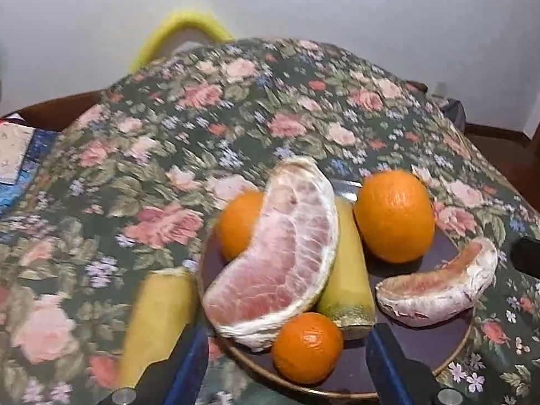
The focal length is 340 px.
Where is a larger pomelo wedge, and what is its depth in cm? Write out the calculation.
Pixel: (282, 252)
Endpoints: (251, 239), (326, 280)
Apparent size = √((326 - 251)² + (280 - 239)²) = 85 px
Physical size ≈ 4.7 cm
Distance = focal length · physical size / apparent size = 340 · 4.7 / 85 = 18.8 cm
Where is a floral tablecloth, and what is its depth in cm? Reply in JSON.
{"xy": [289, 120], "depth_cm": 40.5}
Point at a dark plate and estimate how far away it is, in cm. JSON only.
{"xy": [434, 341], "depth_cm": 19.3}
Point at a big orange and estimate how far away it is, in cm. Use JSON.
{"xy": [394, 214], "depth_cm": 21.4}
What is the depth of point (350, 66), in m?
0.541
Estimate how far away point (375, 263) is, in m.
0.248
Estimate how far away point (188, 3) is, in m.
1.015
